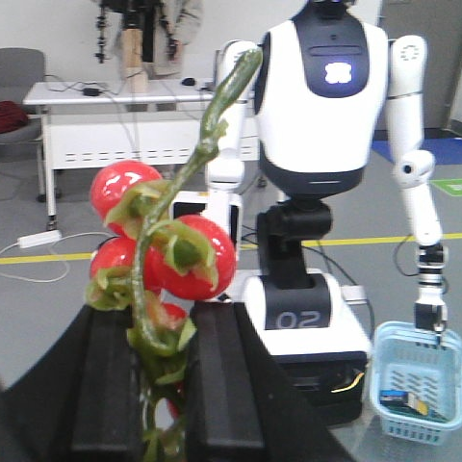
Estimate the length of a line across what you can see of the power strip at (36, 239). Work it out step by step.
True size ~ 24.2 cm
Opposite edges: (17, 243), (61, 235)
Apparent size = sqrt((61 - 17)**2 + (243 - 235)**2) = 45 px
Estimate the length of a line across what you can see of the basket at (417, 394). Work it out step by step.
True size ~ 32.4 cm
Opposite edges: (412, 439), (426, 331)
Apparent size = sqrt((426 - 412)**2 + (439 - 331)**2) = 109 px
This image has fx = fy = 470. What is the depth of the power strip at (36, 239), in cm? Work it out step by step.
Depth = focal length * true size / apparent size = 470 * 24.2 / 45 = 252.8 cm
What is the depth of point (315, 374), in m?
1.477
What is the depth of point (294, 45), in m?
1.186
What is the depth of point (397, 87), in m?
1.252
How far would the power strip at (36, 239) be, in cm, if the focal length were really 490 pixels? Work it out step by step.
Depth = focal length * true size / apparent size = 490 * 24.2 / 45 = 263.5 cm
